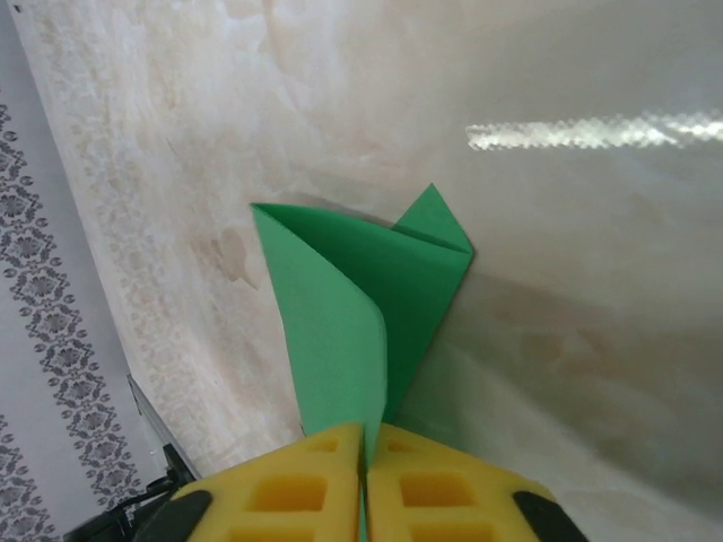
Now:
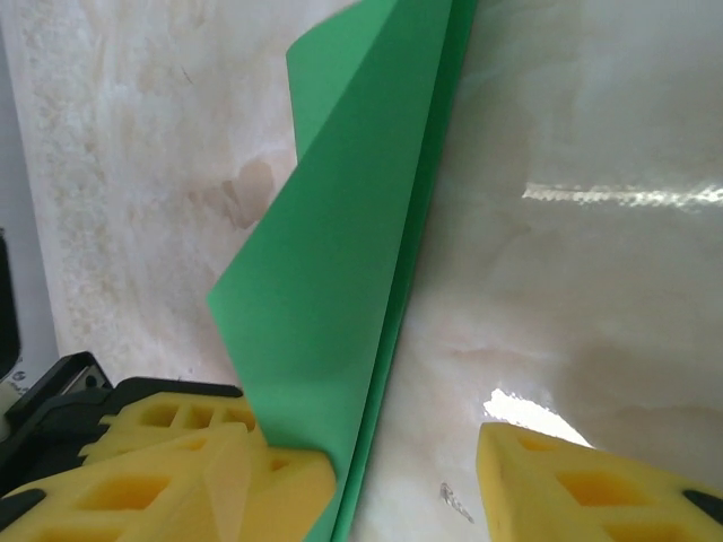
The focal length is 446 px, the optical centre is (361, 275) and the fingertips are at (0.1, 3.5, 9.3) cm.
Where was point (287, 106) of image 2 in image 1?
[243, 193]
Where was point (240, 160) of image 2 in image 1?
[220, 226]
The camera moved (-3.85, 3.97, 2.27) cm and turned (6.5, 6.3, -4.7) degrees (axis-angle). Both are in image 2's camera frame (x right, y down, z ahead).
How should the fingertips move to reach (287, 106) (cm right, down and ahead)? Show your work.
Match in image 1: (243, 193)
Lens distortion: small
Corrected for the turn = (243, 193) rotated by (-6.5, -6.3, 4.7) degrees = (196, 231)
Disparity in y = 231 - 106 = 125 px
Pixels from centre = 231 - 275 = -44 px
Depth = (focal length · move down - pixels from centre · move ahead) / disparity = (446 · 3.97 - (-44) · 2.27) / 125 = (1770.62 - (-99.88)) / 125 = 1870.5 / 125 = 15.0 cm
Right of the camera = (x - centre x) · depth / focal length = (287 - 361) · 15.0 / 446 = -2.5 cm
Down from the camera = (y - centre y) · depth / focal length = (106 - 275) · 15.0 / 446 = -5.7 cm
From the fingertips = (right, down, depth) - fingertips = (-2.5, -5.7, 15.0) - (0.1, 3.5, 9.3) = (-2.6, -9.2, 5.7) cm
Between the fingers? no
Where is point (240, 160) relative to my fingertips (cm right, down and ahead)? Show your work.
Match in image 1: (220, 226)
Lens distortion: small
Corrected for the turn = (220, 226) rotated by (-6.5, -6.3, 4.7) degrees = (168, 262)
Disparity in y = 262 - 160 = 102 px
Pixels from centre = 262 - 275 = -13 px
Depth = (focal length · move down - pixels from centre · move ahead) / disparity = (446 · 3.97 - (-13) · 2.27) / 102 = (1770.62 - (-29.51)) / 102 = 1800.13 / 102 = 17.6 cm
Right of the camera = (x - centre x) · depth / focal length = (240 - 361) · 17.6 / 446 = -4.8 cm
Down from the camera = (y - centre y) · depth / focal length = (160 - 275) · 17.6 / 446 = -4.5 cm
From the fingertips = (right, down, depth) - fingertips = (-4.8, -4.5, 17.6) - (0.1, 3.5, 9.3) = (-4.9, -8.0, 8.3) cm
Between the fingers? no
